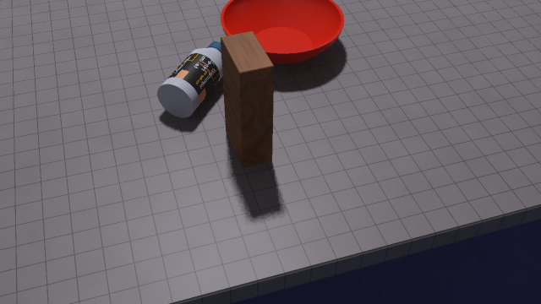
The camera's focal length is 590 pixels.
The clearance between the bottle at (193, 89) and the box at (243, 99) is 4.3 cm.
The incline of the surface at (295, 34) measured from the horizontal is 1°.
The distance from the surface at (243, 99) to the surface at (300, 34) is 30.5 cm.
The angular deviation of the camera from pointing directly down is 45°.
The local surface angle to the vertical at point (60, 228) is 90°.
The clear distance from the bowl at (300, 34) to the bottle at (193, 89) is 1.2 cm.
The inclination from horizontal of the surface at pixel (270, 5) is 49°.
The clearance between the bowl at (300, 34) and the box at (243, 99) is 9.1 cm.
